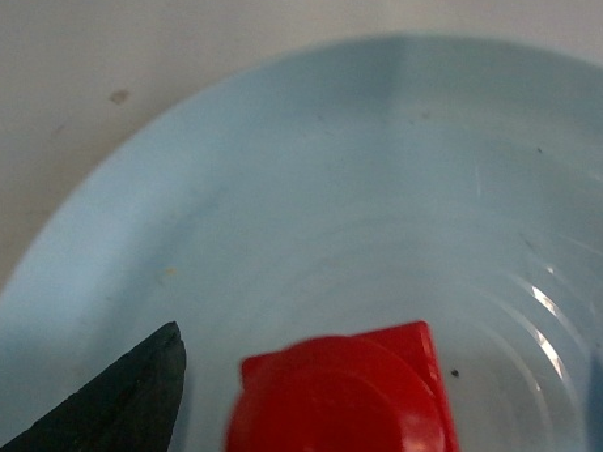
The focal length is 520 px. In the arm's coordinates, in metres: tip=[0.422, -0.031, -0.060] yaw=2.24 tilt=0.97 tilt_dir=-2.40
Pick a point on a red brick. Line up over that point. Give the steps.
Red brick: at (344, 429)
Going straight down, the gripper lands at: (401, 342)
Error right in the picture ≈ -0.006 m
Error up in the picture ≈ -0.018 m
Picture right, in the arm's axes = (cos(yaw), sin(yaw)) = (cos(2.24), sin(2.24)) = (-0.620, 0.784)
Picture up, in the arm's axes = (-sin(yaw), cos(yaw)) = (-0.784, -0.620)
Move = error right × picture right + error up × picture up = -0.006 × (-0.620, 0.784) + (-0.018) × (-0.784, -0.620) = (0.018, 0.006) m
Goal = tip + move = (0.422, -0.031) + (0.018, 0.006) = (0.440, -0.025) m
Length of the move = √(0.018² + 0.006²) = 0.019 m
Lined up already (within 0.02 m)? 0.019 < 0.02, so yes
